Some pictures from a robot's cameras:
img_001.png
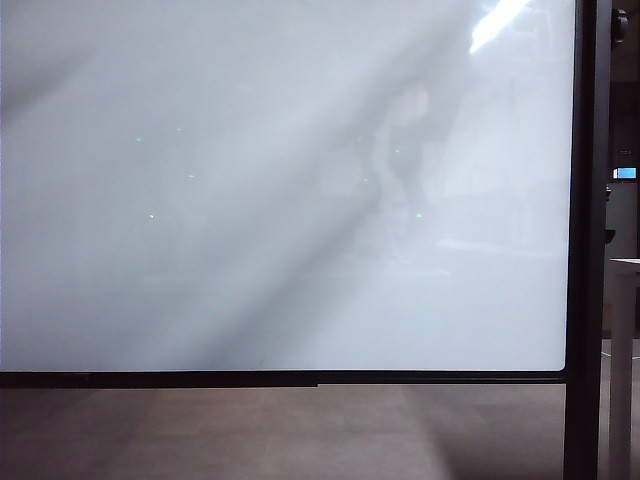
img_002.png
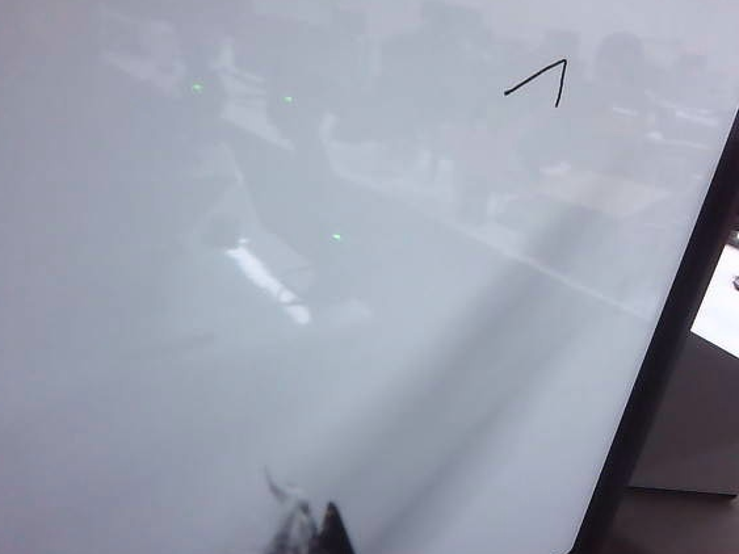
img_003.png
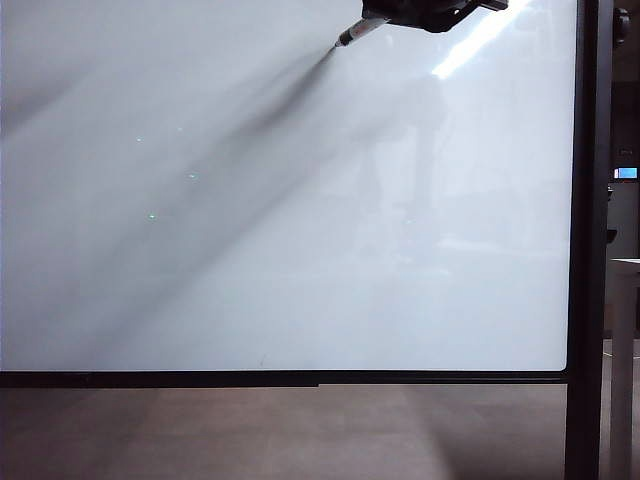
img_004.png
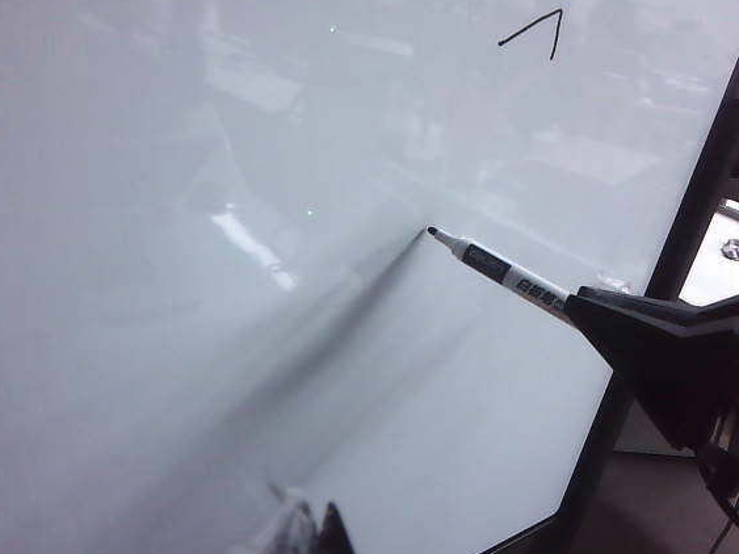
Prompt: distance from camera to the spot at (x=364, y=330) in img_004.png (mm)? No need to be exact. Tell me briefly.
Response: Approximately 380mm.

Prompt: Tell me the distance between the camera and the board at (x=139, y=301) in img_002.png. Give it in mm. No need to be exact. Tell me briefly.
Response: 275mm, roughly.

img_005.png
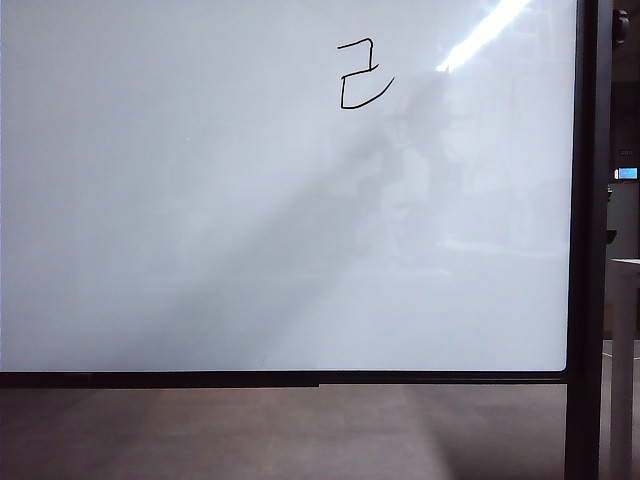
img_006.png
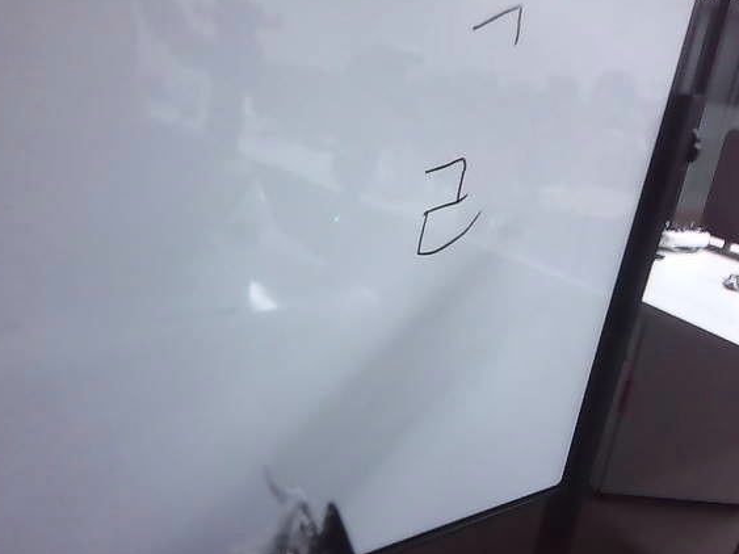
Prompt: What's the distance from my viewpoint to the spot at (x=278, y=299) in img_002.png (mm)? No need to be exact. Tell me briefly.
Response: Close to 321mm.

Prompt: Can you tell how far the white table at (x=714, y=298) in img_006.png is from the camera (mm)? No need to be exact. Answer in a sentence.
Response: The camera is 1345mm from the white table at (x=714, y=298) in img_006.png.

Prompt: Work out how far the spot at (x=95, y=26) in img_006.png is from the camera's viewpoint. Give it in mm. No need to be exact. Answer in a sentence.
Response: I'd say 325mm.

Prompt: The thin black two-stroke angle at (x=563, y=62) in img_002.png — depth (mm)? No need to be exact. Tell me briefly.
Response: 374mm, roughly.

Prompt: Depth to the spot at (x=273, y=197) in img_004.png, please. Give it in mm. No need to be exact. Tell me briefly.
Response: Looks like 298mm.

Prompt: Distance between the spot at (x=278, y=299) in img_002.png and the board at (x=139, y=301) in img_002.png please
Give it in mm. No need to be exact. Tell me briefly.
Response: 73mm

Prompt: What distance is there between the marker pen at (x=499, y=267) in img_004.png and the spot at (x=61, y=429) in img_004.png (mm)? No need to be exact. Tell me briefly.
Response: Roughly 239mm.

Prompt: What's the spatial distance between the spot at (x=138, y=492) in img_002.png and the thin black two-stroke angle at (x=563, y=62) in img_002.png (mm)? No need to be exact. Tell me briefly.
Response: Around 353mm, point to point.

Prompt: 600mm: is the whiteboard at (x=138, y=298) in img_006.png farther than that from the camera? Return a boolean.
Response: false

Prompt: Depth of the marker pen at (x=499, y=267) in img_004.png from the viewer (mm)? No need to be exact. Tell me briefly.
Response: 336mm, roughly.

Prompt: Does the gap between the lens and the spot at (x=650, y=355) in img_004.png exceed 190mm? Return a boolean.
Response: true

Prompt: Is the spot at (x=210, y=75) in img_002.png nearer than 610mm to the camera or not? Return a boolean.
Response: true

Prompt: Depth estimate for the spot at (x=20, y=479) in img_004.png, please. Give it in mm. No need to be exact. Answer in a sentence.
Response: Its depth is about 282mm.

